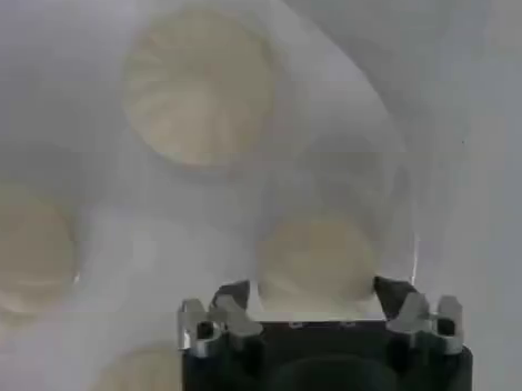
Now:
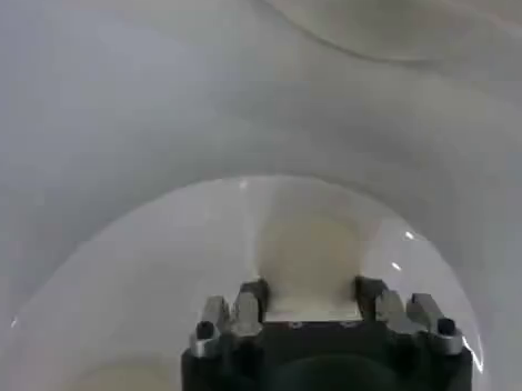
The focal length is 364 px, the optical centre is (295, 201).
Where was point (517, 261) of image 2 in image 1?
[454, 105]
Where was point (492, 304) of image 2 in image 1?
[426, 150]
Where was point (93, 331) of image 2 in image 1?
out of view
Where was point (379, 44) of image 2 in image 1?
out of view
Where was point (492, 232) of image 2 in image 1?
[428, 71]
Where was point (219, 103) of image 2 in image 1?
out of view
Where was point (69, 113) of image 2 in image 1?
out of view
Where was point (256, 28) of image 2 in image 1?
out of view
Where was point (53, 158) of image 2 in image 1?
out of view
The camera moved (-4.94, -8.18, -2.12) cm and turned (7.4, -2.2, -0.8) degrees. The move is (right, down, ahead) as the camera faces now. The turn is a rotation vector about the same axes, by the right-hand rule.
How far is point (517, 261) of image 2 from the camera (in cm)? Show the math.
In image 1: (454, 105)
Lens distortion: small
Corrected for the turn = (454, 105) rotated by (-7.4, 2.2, 0.8) degrees = (468, 155)
Parallax in y = 155 − 261 = -106 px
Pixels from centre = 155 − 201 = -46 px
Depth = (focal length × move down − pixels from centre × move ahead) ÷ parallax = (364 × (-8.18) − (-46) × (-2.12)) ÷ (-106) = (-2977.52 − 97.52) ÷ (-106) = -3075.04 ÷ (-106) = 29.0 cm
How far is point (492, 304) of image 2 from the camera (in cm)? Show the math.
In image 1: (426, 150)
Lens distortion: small
Corrected for the turn = (426, 150) rotated by (-7.4, 2.2, 0.8) degrees = (441, 199)
Parallax in y = 199 − 304 = -105 px
Pixels from centre = 199 − 201 = -2 px
Depth = (focal length × move down − pixels from centre × move ahead) ÷ parallax = (364 × (-8.18) − (-2) × (-2.12)) ÷ (-105) = (-2977.52 − 4.24) ÷ (-105) = -2981.76 ÷ (-105) = 28.4 cm
